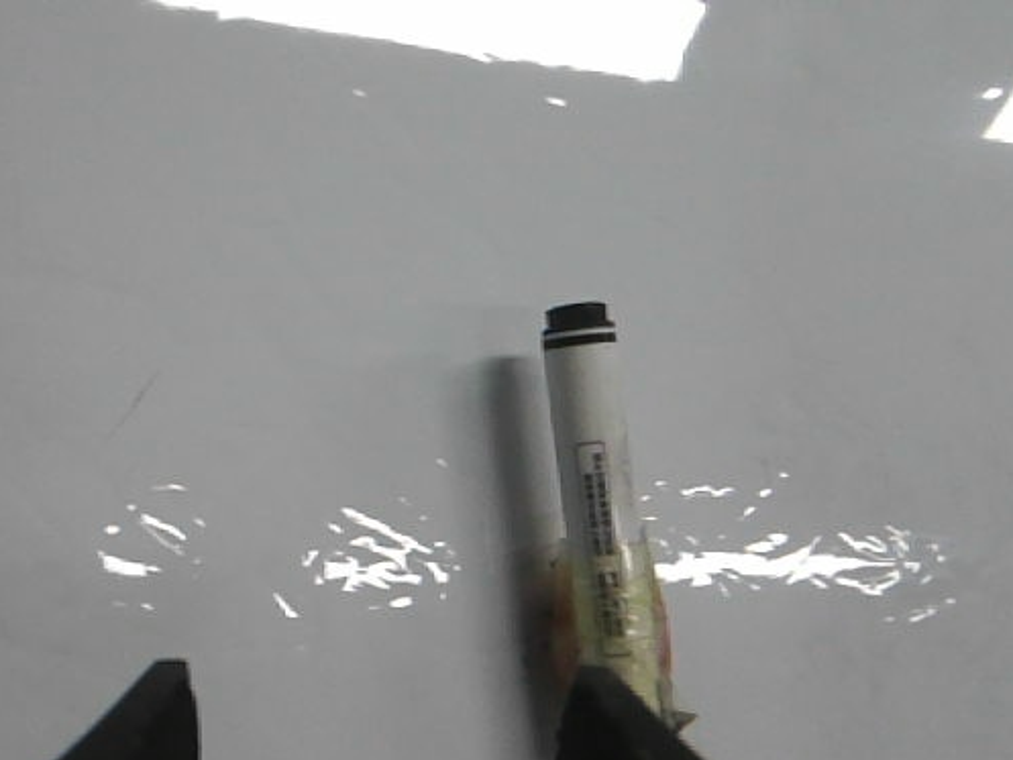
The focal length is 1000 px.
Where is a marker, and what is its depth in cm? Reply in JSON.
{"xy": [600, 500], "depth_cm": 21.1}
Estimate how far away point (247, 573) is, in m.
0.216
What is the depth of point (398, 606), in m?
0.227
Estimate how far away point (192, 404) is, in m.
0.213
